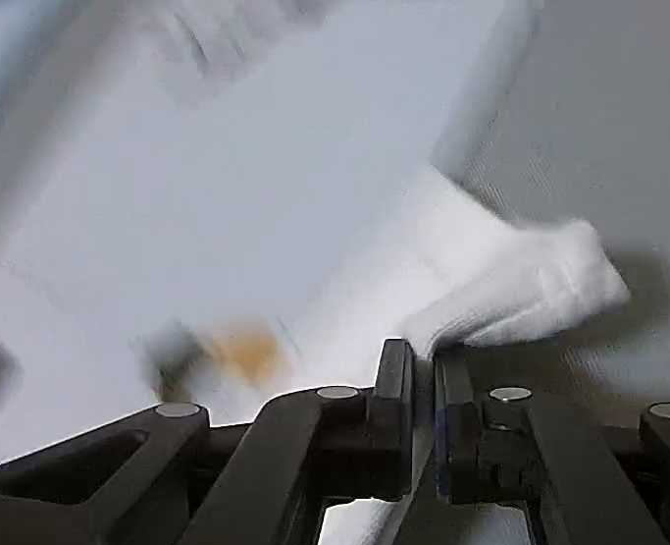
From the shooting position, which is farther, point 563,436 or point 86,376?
point 86,376

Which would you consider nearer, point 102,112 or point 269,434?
point 269,434

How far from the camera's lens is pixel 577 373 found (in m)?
0.167

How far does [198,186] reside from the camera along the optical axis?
1.038 ft

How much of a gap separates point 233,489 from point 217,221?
0.737ft

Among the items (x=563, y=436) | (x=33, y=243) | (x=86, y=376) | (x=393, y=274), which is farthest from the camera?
(x=33, y=243)

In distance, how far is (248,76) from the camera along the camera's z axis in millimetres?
339

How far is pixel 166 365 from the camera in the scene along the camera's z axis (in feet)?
0.878

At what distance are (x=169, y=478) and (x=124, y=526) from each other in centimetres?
1.2

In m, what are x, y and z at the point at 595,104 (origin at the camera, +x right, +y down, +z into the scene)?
(0.080, -0.051, 0.213)

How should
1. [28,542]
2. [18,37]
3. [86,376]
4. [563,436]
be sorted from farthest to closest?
[18,37]
[86,376]
[563,436]
[28,542]

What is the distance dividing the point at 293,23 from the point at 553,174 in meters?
0.182

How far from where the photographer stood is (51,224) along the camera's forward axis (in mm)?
383

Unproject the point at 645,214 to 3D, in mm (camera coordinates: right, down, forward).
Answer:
(83, -14, 185)

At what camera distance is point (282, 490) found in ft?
0.250

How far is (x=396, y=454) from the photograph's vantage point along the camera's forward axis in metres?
0.097

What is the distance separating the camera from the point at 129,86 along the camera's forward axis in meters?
0.414

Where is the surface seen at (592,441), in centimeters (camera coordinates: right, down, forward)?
(3.1, 2.1, 8.5)

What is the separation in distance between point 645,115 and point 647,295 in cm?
6.0

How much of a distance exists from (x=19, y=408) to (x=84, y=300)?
60 millimetres

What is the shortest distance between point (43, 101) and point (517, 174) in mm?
395

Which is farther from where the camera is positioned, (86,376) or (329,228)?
(86,376)

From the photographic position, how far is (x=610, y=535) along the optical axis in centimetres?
6.4
